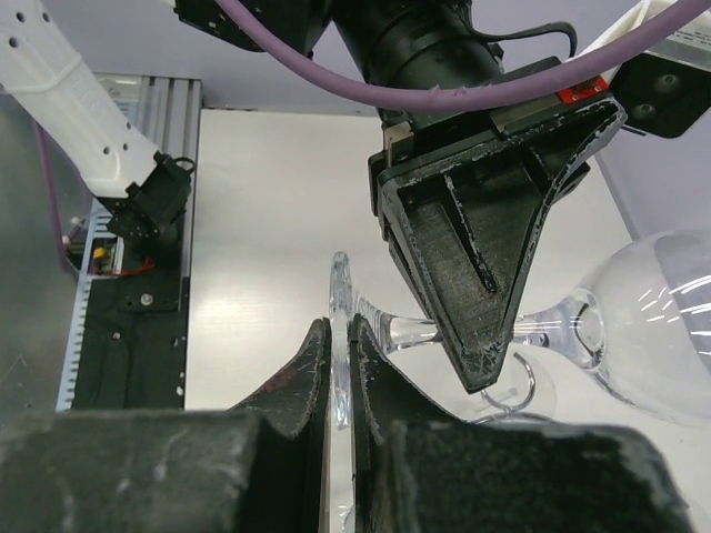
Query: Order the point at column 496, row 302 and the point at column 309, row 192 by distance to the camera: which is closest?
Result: point at column 496, row 302
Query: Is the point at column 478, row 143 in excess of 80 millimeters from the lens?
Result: Yep
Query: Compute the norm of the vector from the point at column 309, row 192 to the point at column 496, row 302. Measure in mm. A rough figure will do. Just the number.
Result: 518
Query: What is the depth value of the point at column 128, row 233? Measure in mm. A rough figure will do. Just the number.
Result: 472
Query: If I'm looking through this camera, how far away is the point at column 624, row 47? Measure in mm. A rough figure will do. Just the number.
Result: 137
